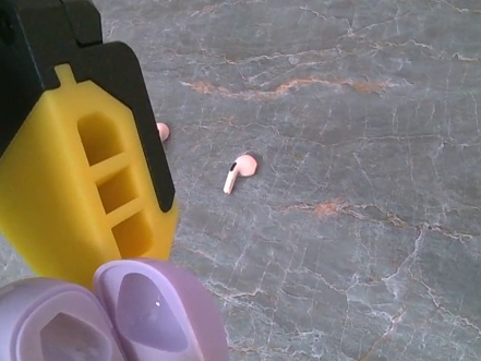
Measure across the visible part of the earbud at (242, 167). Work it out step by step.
Real span ≈ 2.7 cm
Endpoints: (226, 181), (255, 158)
Span in the image = √((255 − 226)² + (181 − 158)²) = 37 px
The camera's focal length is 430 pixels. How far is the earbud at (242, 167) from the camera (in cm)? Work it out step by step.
Depth = focal length × real span ÷ span in the image = 430 × 2.7 ÷ 37 = 31.4 cm
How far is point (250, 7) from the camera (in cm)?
38.7
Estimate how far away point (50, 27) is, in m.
0.08
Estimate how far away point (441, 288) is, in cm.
24.6
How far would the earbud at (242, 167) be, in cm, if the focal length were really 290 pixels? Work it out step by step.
Depth = focal length × real span ÷ span in the image = 290 × 2.7 ÷ 37 = 21.2 cm
